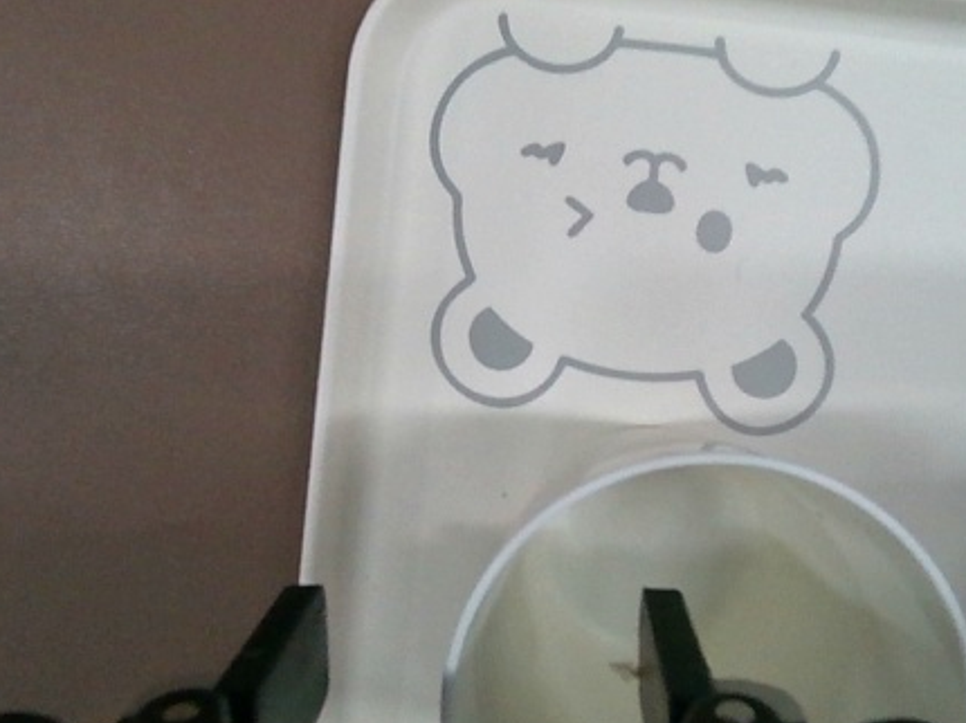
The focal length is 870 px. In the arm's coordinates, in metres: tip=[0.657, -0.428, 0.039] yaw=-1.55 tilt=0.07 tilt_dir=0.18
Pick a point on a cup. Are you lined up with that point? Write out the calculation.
Cup: at (821, 602)
Where the gripper would land: (480, 659)
Offset right in the image ≈ 0.070 m
Offset up in the image ≈ 0.004 m
Image right, in the arm's axes = (cos(yaw), sin(yaw)) = (cos(-1.55), sin(-1.55)) = (0.021, -1.000)
Image up, in the arm's axes = (-sin(yaw), cos(yaw)) = (1.000, 0.021)
Move = offset right × image right + offset up × image up = 0.070 × (0.021, -1.000) + 0.004 × (1.000, 0.021) = (0.005, -0.070) m
Goal = tip + move = (0.657, -0.428) + (0.005, -0.070) = (0.662, -0.498) m
Distance to move = √(0.005² + (-0.070)²) = 0.070 m
Lined up (within 0.02 m)? 0.070 ≥ 0.02, so no
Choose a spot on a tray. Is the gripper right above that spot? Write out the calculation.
Tray: at (899, 236)
Where the gripper would land: (480, 659)
Offset right in the image ≈ 0.096 m
Offset up in the image ≈ 0.082 m
Image right, in the arm's axes = (cos(yaw), sin(yaw)) = (cos(-1.55), sin(-1.55)) = (0.021, -1.000)
Image up, in the arm's axes = (-sin(yaw), cos(yaw)) = (1.000, 0.021)
Move = offset right × image right + offset up × image up = 0.096 × (0.021, -1.000) + 0.082 × (1.000, 0.021) = (0.084, -0.094) m
Goal = tip + move = (0.657, -0.428) + (0.084, -0.094) = (0.741, -0.522) m
Distance to move = √(0.084² + (-0.094)²) = 0.126 m
Lined up (within 0.02 m)? 0.126 ≥ 0.02, so no
